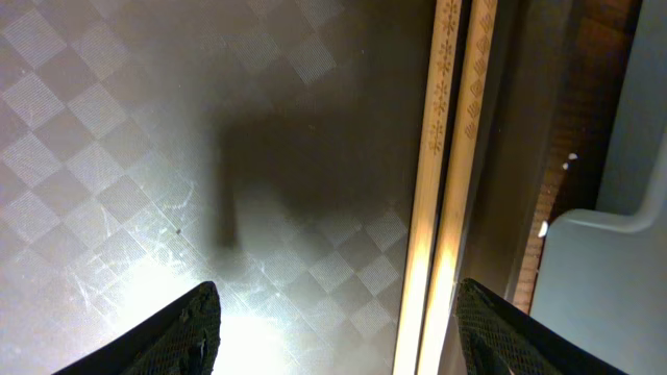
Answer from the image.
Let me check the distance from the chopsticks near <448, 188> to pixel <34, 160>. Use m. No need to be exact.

around 0.14 m

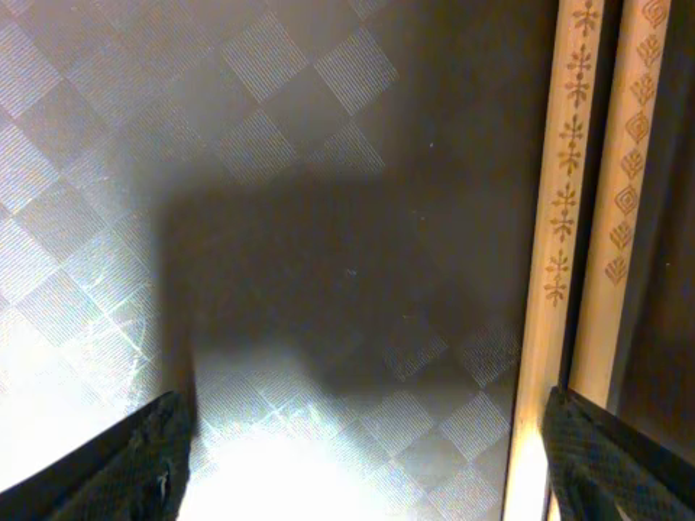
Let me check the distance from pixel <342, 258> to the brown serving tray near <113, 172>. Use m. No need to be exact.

around 0.05 m

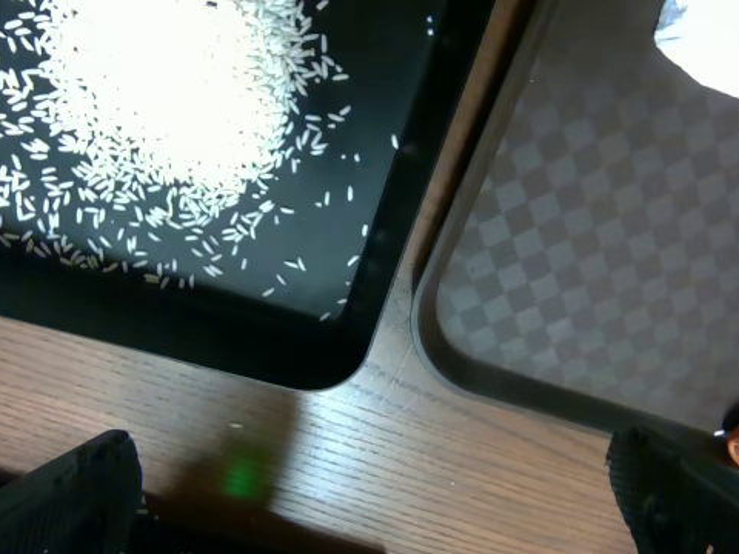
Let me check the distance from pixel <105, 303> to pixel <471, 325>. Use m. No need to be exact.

around 0.17 m

